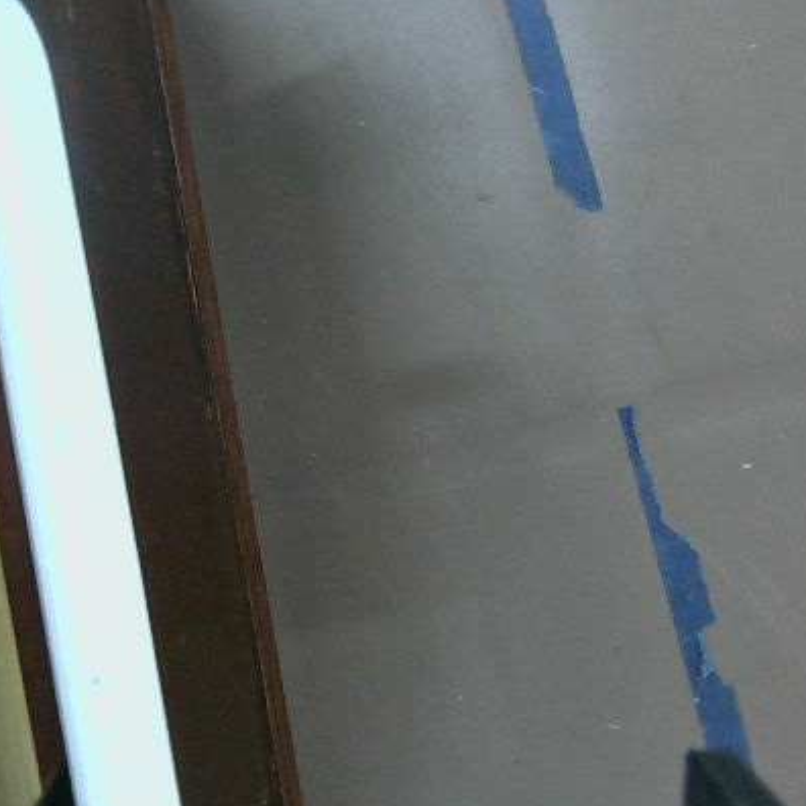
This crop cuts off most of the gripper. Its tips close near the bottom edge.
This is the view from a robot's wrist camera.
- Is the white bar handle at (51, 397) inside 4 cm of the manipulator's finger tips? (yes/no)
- No
